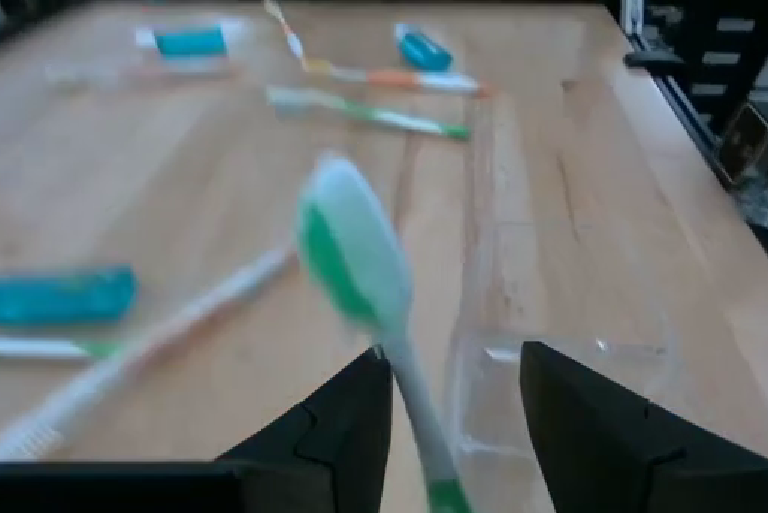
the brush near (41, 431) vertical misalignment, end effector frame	down by 0.083 meters
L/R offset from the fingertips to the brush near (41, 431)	left by 0.173 meters
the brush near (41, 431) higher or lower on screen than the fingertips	lower
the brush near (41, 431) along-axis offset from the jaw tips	0.078 meters
